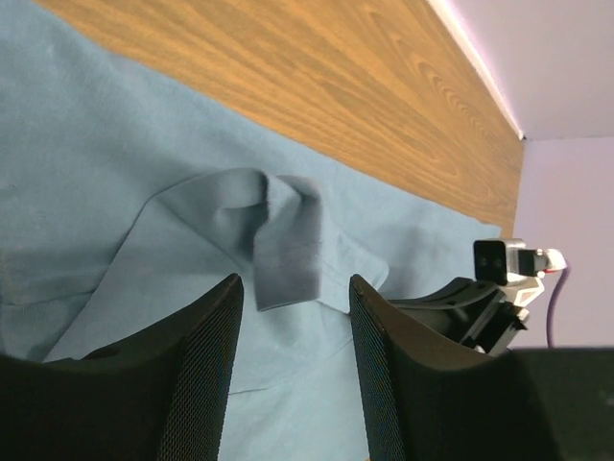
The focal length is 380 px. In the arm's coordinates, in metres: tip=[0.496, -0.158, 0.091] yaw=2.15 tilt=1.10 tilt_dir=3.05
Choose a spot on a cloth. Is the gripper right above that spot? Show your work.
Cloth: at (144, 192)
Going straight down, the gripper lands at: (202, 265)
Gap right in the picture ≈ -0.028 m
Gap up in the picture ≈ 0.036 m
Picture right, in the arm's axes = (cos(yaw), sin(yaw)) = (cos(2.15), sin(2.15)) = (-0.547, 0.837)
Picture up, in the arm's axes = (-sin(yaw), cos(yaw)) = (-0.837, -0.547)
Move = gap right * picture right + gap up * picture up = -0.028 * (-0.547, 0.837) + 0.036 * (-0.837, -0.547) = (-0.015, -0.043) m
New position = tip + move = (0.496, -0.158) + (-0.015, -0.043) = (0.481, -0.201) m
Distance to move = sqrt((-0.015)^2 + (-0.043)^2) = 0.046 m
Lined up (within 0.02 m)? 0.046 >= 0.02, so no
